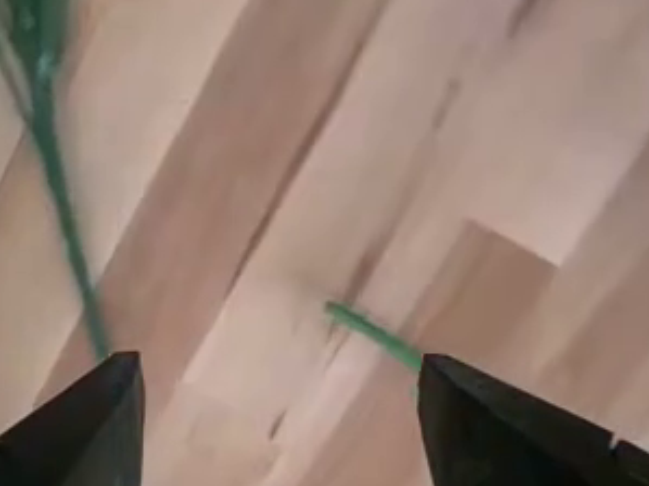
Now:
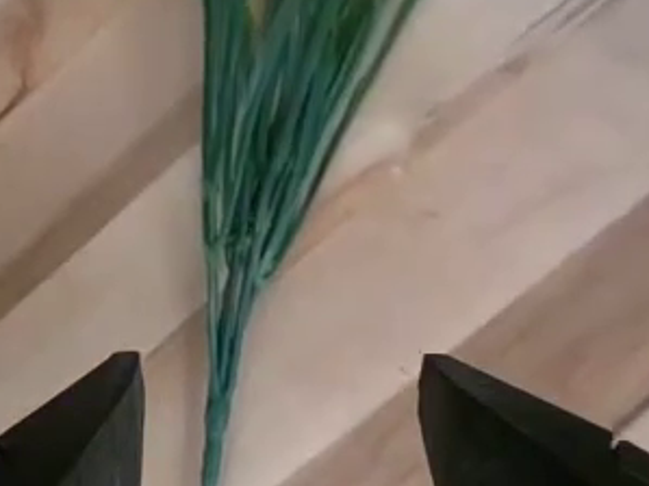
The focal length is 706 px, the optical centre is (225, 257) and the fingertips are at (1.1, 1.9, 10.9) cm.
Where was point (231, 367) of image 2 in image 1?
[53, 148]
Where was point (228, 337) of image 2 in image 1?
[44, 130]
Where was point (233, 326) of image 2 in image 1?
[45, 122]
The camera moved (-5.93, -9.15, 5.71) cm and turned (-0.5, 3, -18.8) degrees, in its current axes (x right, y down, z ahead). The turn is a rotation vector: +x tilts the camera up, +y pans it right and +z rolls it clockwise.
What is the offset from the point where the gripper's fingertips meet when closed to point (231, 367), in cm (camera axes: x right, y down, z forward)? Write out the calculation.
In image 1: (53, 148)
Lens distortion: small
With the camera's turn undone = (53, 148) rotated by (0.5, -3, 18.8) degrees = (60, 84)
Disparity in y = 84 - 367 = -283 px
Pixels from centre = 84 - 257 = -173 px
Depth = (focal length * move down - pixels from centre * move ahead) / disparity = (706 * (-9.15) - (-173) * 5.71) / (-283) = (-6459.9 - (-987.83)) / (-283) = -5472.07 / (-283) = 19.3 cm
Right of the camera = (x - centre x) * depth / focal length = (231 - 225) * 19.3 / 706 = 0.2 cm
Down from the camera = (y - centre y) * depth / focal length = (367 - 257) * 19.3 / 706 = 3.0 cm
From the fingertips = (right, down, depth) - fingertips = (0.2, 3.0, 19.3) - (1.1, 1.9, 10.9) = (-0.9, 1.1, 8.4) cm
Between the fingers? no
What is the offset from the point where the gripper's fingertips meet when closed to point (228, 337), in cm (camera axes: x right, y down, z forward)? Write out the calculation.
In image 1: (44, 130)
Lens distortion: small
With the camera's turn undone = (44, 130) rotated by (0.5, -3, 18.8) degrees = (57, 64)
Disparity in y = 64 - 337 = -273 px
Pixels from centre = 64 - 257 = -193 px
Depth = (focal length * move down - pixels from centre * move ahead) / disparity = (706 * (-9.15) - (-193) * 5.71) / (-273) = (-6459.9 - (-1102.03)) / (-273) = -5357.87 / (-273) = 19.6 cm
Right of the camera = (x - centre x) * depth / focal length = (228 - 225) * 19.6 / 706 = 0.1 cm
Down from the camera = (y - centre y) * depth / focal length = (337 - 257) * 19.6 / 706 = 2.2 cm
From the fingertips = (right, down, depth) - fingertips = (0.1, 2.2, 19.6) - (1.1, 1.9, 10.9) = (-1.0, 0.3, 8.7) cm
Between the fingers? no
